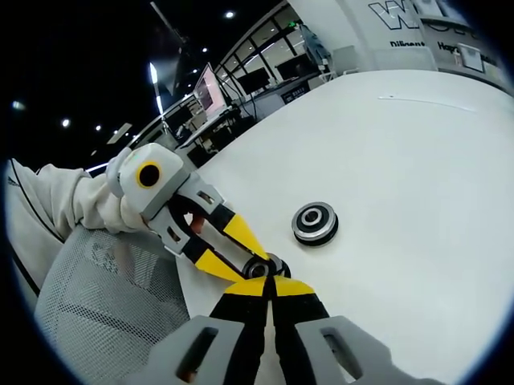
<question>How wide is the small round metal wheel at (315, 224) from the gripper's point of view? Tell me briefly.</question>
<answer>About 0.043 m, judging by the image.</answer>
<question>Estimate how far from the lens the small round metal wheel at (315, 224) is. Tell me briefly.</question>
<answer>0.141 m, roughly.</answer>
